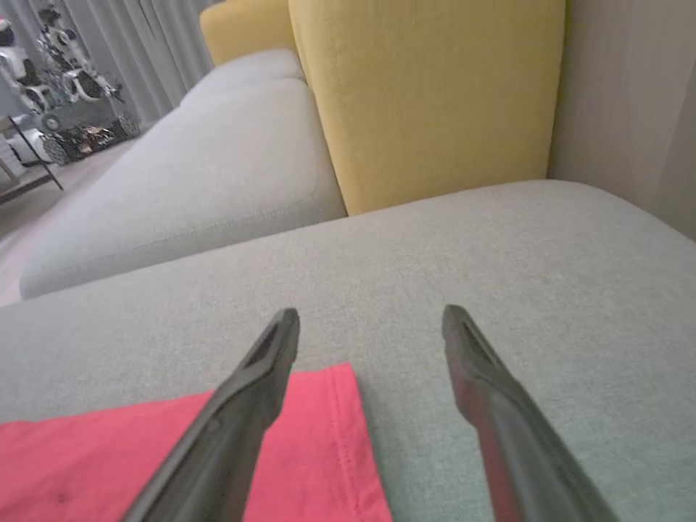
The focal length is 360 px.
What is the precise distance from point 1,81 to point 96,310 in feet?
12.83

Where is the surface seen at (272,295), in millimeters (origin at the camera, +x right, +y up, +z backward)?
(-64, -30, -309)

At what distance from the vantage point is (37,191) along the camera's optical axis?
7.859 ft

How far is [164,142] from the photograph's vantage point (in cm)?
94.5

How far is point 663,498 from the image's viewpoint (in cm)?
14.1

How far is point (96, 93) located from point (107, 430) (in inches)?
139.66

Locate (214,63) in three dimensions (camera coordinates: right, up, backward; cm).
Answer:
(-92.1, 136.8, -261.5)

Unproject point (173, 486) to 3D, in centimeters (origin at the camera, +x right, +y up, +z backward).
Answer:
(-2.8, -3.6, -5.5)

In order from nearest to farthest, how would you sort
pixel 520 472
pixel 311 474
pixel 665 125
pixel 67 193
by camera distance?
1. pixel 520 472
2. pixel 311 474
3. pixel 665 125
4. pixel 67 193

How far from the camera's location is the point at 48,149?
276.5cm

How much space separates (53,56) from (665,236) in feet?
12.61

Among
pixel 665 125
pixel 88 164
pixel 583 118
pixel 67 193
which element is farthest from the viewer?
pixel 88 164

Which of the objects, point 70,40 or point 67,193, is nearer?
point 67,193

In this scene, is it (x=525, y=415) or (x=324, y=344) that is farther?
(x=324, y=344)

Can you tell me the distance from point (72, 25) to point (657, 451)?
4.17 metres

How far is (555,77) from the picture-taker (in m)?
0.45

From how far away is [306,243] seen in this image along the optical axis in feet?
1.27

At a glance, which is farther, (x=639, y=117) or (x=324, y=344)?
(x=639, y=117)

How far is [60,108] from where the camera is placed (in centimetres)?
282.7

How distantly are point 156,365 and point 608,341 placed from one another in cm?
31.3

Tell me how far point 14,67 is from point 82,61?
556 millimetres

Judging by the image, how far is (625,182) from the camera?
41.3cm

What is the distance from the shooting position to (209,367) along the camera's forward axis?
10.01 inches
